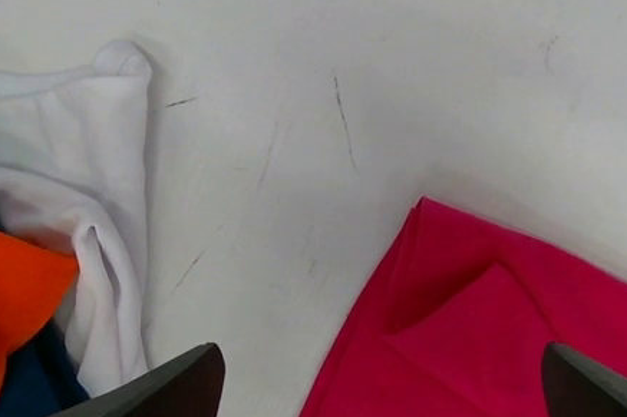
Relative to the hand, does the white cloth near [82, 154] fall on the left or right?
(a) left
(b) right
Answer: a
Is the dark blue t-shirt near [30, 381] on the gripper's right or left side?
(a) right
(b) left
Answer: b
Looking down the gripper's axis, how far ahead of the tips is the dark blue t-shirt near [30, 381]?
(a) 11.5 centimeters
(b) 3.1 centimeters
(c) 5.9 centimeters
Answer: b
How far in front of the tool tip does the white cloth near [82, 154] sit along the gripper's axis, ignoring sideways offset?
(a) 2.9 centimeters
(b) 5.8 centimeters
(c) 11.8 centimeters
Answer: c
